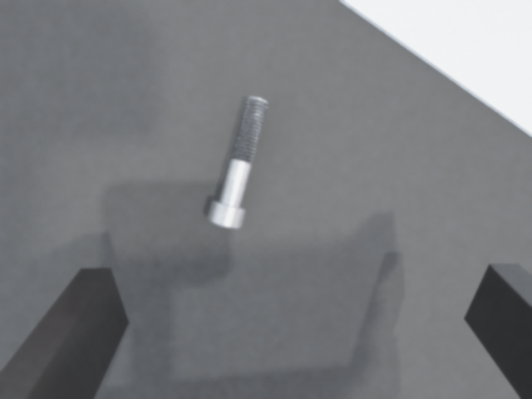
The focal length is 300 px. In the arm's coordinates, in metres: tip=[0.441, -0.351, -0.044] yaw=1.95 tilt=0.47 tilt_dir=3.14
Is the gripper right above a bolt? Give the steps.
Bolt: pixel (239, 168)
Spot straight below the gripper: (274, 262)
Offset right in the picture ≈ -0.014 m
Offset up in the picture ≈ 0.037 m
Picture right, in the arm's axes = (cos(yaw), sin(yaw)) = (cos(1.95), sin(1.95)) = (-0.370, 0.929)
Picture up, in the arm's axes = (-sin(yaw), cos(yaw)) = (-0.929, -0.370)
Move = offset right × picture right + offset up × picture up = -0.014 × (-0.370, 0.929) + 0.037 × (-0.929, -0.370) = (-0.029, -0.027) m
New position = tip + move = (0.441, -0.351) + (-0.029, -0.027) = (0.412, -0.378) m
Distance to move = √((-0.029)² + (-0.027)²) = 0.040 m
Lined up (within 0.02 m)? 0.040 ≥ 0.02, so no
